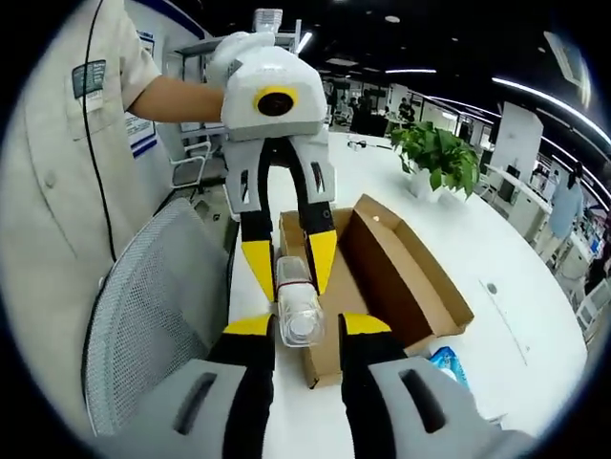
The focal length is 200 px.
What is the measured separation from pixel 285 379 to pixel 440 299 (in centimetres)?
30.8

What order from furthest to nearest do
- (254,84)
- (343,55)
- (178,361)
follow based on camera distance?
(343,55), (178,361), (254,84)

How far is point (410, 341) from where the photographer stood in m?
0.21

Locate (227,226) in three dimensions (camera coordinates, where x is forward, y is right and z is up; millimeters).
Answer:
(1657, -685, -3)

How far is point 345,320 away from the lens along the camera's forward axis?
0.320ft

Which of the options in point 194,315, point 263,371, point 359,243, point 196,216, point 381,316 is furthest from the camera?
point 359,243

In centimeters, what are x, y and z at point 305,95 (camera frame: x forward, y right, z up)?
(10.8, -0.1, 8.3)

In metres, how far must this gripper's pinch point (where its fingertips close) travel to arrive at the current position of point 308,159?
0.11

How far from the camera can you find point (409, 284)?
0.26 metres

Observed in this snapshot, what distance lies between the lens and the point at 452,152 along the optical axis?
0.49 meters

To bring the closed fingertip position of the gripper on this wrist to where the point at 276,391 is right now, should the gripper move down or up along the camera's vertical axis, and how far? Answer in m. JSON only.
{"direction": "down", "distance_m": 0.163}

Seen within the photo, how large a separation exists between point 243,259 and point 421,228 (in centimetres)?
48.3

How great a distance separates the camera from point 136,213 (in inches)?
53.91

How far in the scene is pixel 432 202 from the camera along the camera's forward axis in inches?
26.22

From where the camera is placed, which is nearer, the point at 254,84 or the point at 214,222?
the point at 254,84

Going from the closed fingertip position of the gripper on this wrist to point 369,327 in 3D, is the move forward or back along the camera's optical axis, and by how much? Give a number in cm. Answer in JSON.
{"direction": "back", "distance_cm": 3.9}

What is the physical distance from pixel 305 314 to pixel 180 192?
8.072 feet

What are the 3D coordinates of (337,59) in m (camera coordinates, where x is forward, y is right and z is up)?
(4.521, 0.937, 5.037)

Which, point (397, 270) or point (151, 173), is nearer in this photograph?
point (397, 270)

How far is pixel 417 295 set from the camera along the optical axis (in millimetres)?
245

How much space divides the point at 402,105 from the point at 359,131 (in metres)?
3.88

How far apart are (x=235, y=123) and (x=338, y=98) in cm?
651.6

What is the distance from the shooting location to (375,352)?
0.225ft

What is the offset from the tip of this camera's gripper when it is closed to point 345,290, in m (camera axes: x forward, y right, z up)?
(0.216, 0.058, -0.060)

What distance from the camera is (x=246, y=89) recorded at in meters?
0.10

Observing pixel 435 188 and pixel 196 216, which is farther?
pixel 435 188

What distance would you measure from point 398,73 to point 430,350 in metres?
6.88
